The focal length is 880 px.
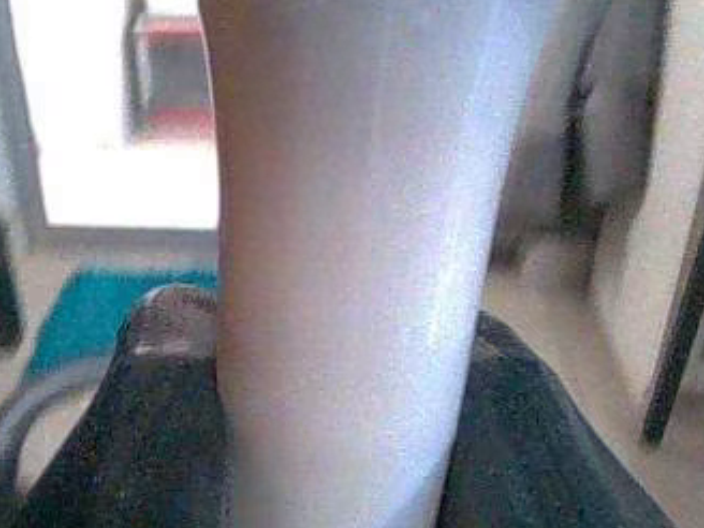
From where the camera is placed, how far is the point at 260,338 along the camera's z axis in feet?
0.216

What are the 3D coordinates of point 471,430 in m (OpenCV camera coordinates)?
(0.010, 0.014, 0.076)

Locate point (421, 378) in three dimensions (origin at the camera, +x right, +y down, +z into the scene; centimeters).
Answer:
(0.5, 0.9, 6.7)

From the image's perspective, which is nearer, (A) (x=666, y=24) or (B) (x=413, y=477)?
(B) (x=413, y=477)

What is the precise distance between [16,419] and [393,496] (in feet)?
2.500

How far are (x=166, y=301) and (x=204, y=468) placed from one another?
0.073 feet

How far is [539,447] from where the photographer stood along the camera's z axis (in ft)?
0.239

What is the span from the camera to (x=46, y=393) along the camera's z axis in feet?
2.540

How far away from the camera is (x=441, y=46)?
0.191 ft

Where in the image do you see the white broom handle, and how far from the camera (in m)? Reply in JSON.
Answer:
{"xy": [376, 168], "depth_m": 0.060}

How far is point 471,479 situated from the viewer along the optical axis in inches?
2.88

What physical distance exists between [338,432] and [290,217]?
18 mm

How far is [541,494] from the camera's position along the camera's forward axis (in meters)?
0.069

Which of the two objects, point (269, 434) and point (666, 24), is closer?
point (269, 434)

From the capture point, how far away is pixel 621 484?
0.075m

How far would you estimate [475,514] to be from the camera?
0.235 feet

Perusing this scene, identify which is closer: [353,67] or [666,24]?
[353,67]
